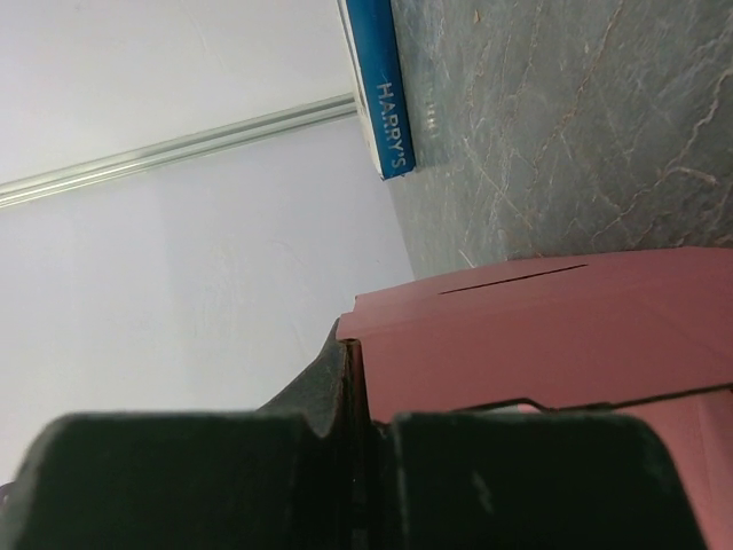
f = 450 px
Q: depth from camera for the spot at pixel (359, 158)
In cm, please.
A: 77.5
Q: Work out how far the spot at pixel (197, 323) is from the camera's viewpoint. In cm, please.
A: 74.6
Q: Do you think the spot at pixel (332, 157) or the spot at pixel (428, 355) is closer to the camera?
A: spot at pixel (428, 355)
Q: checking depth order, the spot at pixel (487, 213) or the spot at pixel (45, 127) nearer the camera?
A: spot at pixel (487, 213)
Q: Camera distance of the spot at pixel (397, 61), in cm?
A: 35.6
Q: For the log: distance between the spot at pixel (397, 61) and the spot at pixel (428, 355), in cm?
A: 32.4
